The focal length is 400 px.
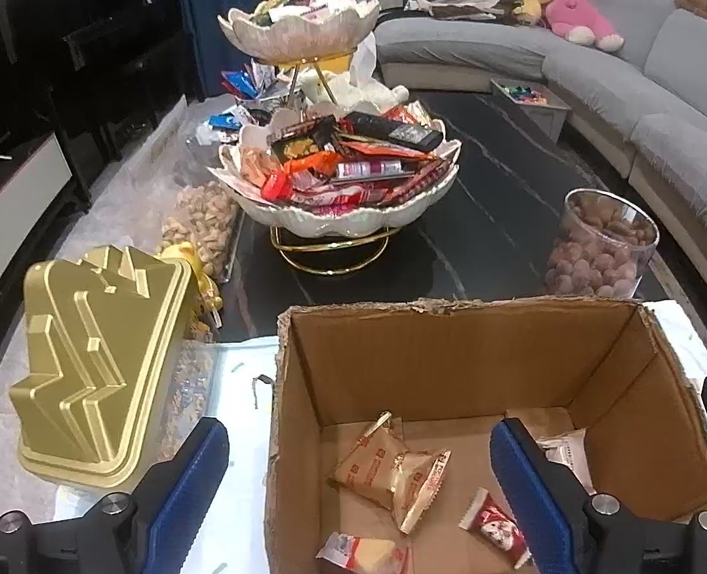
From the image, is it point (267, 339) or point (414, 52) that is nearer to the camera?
point (267, 339)

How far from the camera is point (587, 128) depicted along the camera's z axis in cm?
126.1

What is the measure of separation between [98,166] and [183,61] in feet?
2.66

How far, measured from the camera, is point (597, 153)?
52.67 inches

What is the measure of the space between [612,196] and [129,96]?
191.5 cm

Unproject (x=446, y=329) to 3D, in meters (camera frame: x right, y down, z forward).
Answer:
(0.054, 0.025, 0.232)

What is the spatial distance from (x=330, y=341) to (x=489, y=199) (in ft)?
1.36

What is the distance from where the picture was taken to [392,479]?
0.24 metres

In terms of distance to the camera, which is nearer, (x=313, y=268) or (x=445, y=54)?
(x=313, y=268)

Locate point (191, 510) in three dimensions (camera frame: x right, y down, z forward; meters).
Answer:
(-0.040, 0.053, 0.081)

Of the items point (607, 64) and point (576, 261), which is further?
point (607, 64)

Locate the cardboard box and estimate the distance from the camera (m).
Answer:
[469,355], 0.250 m

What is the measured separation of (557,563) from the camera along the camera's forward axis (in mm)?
60

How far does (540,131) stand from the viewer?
0.74 meters

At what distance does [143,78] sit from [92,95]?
0.802ft

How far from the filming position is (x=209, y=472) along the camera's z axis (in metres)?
0.10

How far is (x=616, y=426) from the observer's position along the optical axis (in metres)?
0.24

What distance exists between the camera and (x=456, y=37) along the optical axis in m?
1.46
